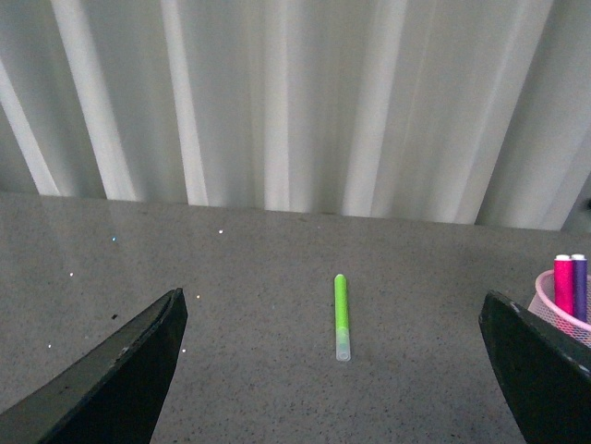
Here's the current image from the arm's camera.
Question: Please report the distance between the lens and the purple pen. A rough figure will do. Use a full sentence.
Answer: From the viewpoint of this photo, the purple pen is 38 centimetres away.

Question: How far apart sideways are the gripper tips and the purple pen, and in what direction? A rough figure will do. Use a full sentence.
Answer: Seen from the wrist camera, the purple pen is offset from the fingertips by 29 centimetres to the right.

